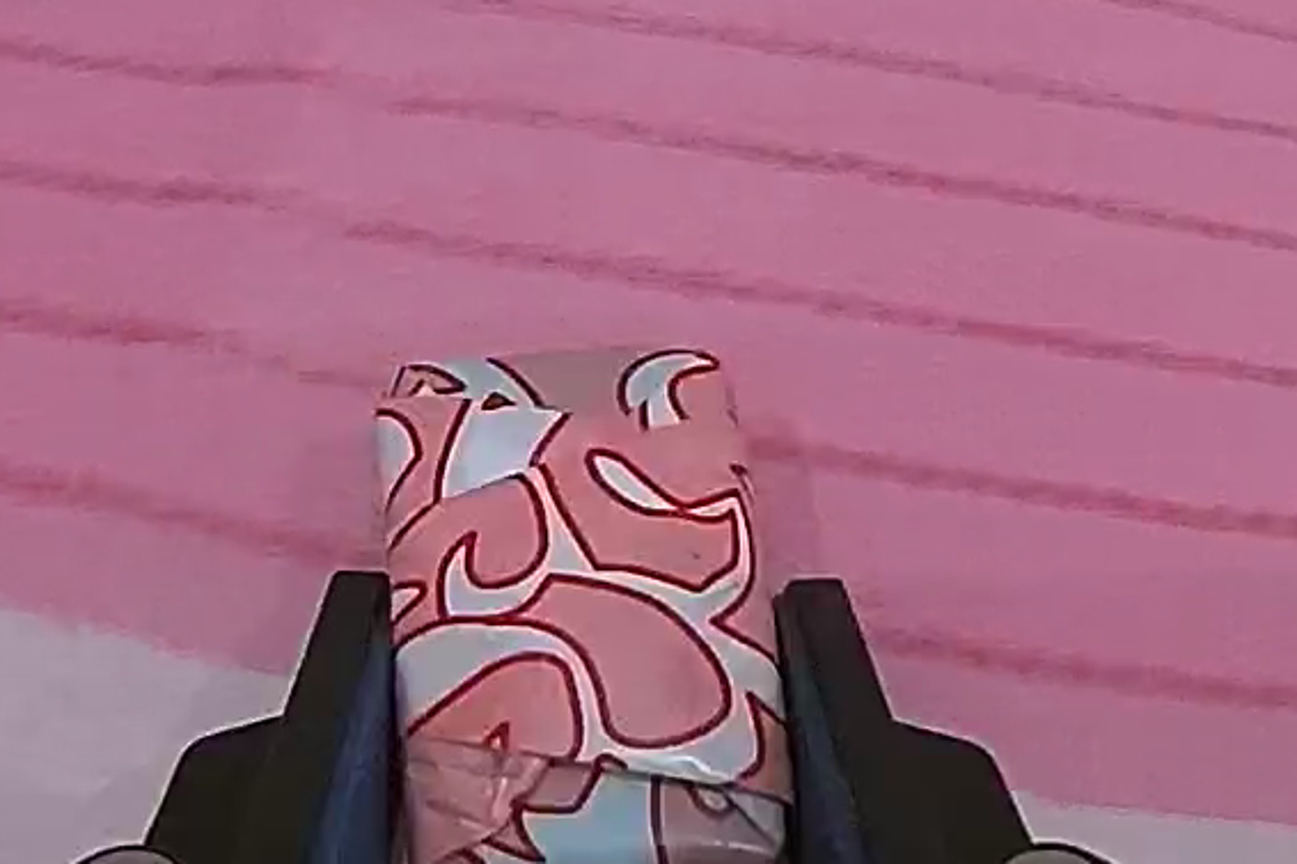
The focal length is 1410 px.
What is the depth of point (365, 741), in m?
0.10
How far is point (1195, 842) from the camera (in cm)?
11.7
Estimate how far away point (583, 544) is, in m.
0.11
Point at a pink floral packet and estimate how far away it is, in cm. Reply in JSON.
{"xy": [596, 764], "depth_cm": 9.9}
